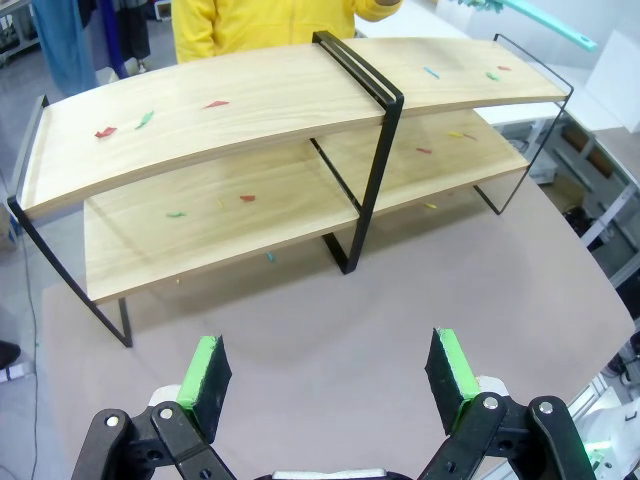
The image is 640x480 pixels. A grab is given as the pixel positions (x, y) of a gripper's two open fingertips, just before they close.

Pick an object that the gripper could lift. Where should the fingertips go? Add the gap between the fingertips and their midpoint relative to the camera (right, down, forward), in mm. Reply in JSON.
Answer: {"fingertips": [[327, 68], [373, 63]], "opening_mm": 68, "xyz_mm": [40, -230, 426]}

